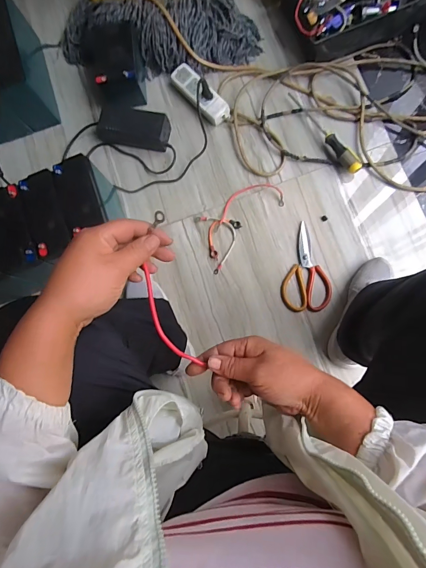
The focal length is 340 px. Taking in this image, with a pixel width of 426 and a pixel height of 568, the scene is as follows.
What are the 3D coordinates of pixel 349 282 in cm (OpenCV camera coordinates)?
(31.0, -0.4, 76.1)

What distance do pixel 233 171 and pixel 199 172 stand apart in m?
0.09

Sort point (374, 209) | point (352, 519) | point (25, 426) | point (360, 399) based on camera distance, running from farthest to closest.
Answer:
1. point (374, 209)
2. point (360, 399)
3. point (25, 426)
4. point (352, 519)

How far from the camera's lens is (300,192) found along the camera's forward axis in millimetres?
812

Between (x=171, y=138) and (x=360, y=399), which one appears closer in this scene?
(x=360, y=399)

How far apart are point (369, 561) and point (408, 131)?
894 millimetres

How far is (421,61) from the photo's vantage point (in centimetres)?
82.9

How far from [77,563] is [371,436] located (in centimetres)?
25.2

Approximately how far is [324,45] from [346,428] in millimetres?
864

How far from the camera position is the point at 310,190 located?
811 mm

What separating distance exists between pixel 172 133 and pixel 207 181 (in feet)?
0.53

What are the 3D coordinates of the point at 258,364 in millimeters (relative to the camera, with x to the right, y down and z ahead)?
(47, 84, 345)

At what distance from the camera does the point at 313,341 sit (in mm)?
752

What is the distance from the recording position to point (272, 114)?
2.783 ft

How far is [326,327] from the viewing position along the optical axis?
749 millimetres

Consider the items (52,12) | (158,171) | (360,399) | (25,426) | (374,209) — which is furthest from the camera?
(52,12)

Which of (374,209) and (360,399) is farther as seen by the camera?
(374,209)

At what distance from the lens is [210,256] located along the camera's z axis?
2.649ft

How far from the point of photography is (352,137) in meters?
0.82

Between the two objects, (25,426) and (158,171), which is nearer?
(25,426)

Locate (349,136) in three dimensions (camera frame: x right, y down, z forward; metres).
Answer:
(0.329, -0.357, 0.818)

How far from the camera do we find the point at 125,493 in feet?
0.77

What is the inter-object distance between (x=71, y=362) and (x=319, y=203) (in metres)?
0.68
